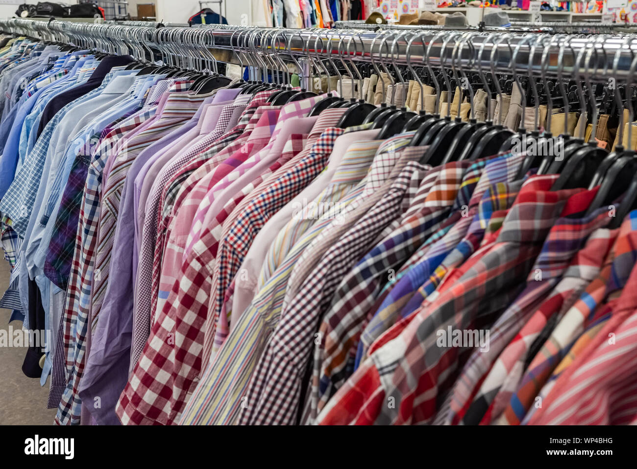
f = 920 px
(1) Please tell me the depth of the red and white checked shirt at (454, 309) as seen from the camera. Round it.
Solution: About 117 centimeters.
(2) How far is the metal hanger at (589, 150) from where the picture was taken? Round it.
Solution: About 126 centimeters.
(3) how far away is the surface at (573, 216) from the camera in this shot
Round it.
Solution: It's roughly 120 centimeters from the lens.
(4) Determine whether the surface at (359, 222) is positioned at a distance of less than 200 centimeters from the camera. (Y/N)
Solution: Y
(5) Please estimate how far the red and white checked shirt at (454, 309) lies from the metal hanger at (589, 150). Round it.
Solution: It comes to 30 centimeters.
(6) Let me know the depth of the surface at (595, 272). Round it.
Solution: It's about 114 centimeters away.
